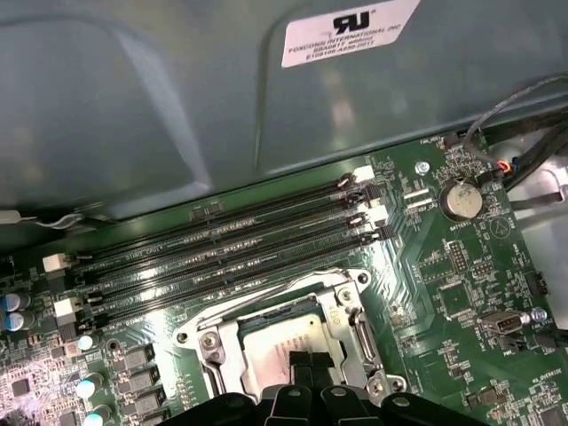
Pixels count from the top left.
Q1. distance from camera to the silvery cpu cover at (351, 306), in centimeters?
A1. about 17.3 cm

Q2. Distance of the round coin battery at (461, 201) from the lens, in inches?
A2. about 7.4 in

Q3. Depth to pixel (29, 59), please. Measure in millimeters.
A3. about 62 mm

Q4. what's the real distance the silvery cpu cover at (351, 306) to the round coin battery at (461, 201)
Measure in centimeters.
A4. about 8.2 cm

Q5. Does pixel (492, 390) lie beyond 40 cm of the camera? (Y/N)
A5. N

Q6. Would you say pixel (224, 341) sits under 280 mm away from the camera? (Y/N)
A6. Y

